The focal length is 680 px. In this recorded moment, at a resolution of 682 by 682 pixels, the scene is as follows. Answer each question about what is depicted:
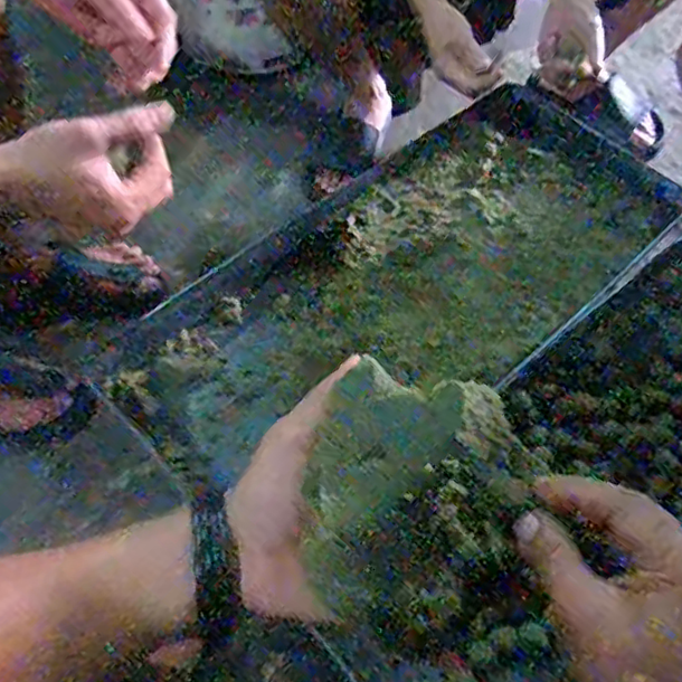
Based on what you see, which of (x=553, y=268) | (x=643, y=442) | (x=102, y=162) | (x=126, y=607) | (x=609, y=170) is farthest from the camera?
(x=609, y=170)

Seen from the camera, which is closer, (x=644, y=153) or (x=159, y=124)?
(x=159, y=124)

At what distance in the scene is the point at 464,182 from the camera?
41.57 inches

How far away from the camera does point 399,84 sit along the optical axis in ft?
3.491

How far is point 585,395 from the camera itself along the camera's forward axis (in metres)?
0.883

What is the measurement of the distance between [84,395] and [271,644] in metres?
0.607

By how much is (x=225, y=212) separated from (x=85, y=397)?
41.2cm

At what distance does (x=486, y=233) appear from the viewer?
1.009 meters

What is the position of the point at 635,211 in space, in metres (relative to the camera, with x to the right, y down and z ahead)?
(0.444, -0.194, 1.019)

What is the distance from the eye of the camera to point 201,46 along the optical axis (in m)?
1.140

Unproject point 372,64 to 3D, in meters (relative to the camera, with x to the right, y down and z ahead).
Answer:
(0.049, -0.418, 1.045)

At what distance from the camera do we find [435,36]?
1.035 metres

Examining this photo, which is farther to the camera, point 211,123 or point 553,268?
point 211,123

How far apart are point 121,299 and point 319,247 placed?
0.277 m

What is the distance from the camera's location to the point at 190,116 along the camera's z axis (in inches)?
42.73

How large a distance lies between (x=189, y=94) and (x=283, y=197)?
0.683 ft

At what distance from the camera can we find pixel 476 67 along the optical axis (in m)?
1.074

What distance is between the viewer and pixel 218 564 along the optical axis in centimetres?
33.0

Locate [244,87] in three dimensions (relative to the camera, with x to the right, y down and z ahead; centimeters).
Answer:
(-15.2, -39.8, 109.3)

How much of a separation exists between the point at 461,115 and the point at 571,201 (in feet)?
0.746

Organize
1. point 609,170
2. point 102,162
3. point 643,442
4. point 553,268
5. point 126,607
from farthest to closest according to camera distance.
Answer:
point 609,170 > point 553,268 > point 643,442 > point 102,162 > point 126,607

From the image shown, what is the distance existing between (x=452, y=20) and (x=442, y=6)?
1.00 inches

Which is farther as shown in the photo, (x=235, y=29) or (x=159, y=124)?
(x=235, y=29)
